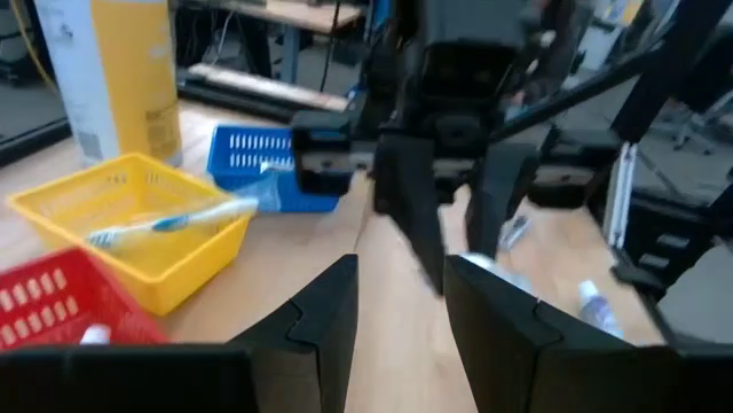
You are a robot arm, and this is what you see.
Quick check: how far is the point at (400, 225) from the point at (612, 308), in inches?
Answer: 13.1 inches
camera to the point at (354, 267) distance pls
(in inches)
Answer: 3.8 inches
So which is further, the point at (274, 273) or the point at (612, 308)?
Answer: the point at (612, 308)
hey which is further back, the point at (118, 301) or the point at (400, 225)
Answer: the point at (118, 301)
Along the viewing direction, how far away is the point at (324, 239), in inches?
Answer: 15.9 inches
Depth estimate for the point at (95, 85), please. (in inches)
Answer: 13.9 inches
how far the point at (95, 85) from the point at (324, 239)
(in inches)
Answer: 10.5 inches
